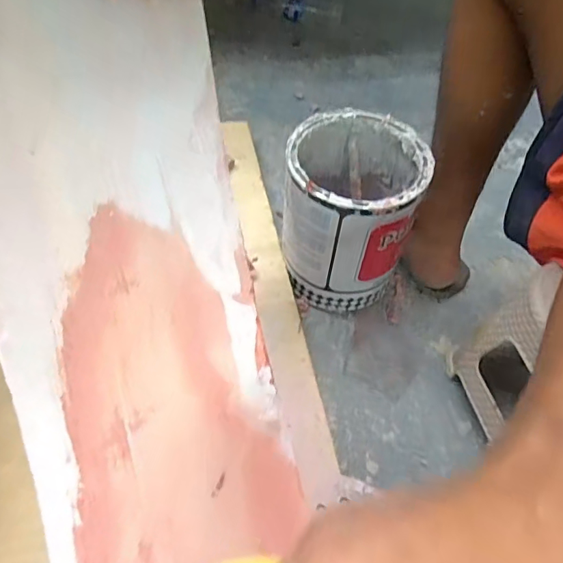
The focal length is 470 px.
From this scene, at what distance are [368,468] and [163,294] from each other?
0.388 m

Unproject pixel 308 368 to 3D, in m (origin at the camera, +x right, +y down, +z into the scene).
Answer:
(0.033, 0.105, 0.566)

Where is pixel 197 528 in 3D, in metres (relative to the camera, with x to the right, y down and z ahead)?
(-0.044, 0.128, 0.242)

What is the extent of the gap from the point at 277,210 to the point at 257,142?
0.204 metres

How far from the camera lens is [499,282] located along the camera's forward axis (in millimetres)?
700

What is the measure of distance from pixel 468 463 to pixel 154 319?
1.492 ft

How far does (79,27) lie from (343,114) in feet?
1.369

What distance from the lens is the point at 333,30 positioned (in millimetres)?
1122

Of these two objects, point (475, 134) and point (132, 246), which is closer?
point (132, 246)

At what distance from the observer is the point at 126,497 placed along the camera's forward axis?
24.1 cm

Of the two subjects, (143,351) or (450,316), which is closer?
(143,351)

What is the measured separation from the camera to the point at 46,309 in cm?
23.5

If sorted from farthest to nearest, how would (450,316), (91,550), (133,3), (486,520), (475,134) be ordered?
(450,316)
(475,134)
(91,550)
(133,3)
(486,520)

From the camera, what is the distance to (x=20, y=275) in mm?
228

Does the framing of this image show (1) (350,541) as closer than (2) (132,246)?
Yes

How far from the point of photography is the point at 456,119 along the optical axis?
527 mm

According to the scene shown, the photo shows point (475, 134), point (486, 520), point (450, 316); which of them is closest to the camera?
point (486, 520)

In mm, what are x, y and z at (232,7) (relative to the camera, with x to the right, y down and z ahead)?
(-115, -644, 1103)

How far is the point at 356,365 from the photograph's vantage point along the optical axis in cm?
60.7

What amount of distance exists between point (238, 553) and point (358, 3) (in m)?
1.759

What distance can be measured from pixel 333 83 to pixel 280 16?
0.890 feet

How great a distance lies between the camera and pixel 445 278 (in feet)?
2.118

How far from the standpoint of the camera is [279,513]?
0.252 m
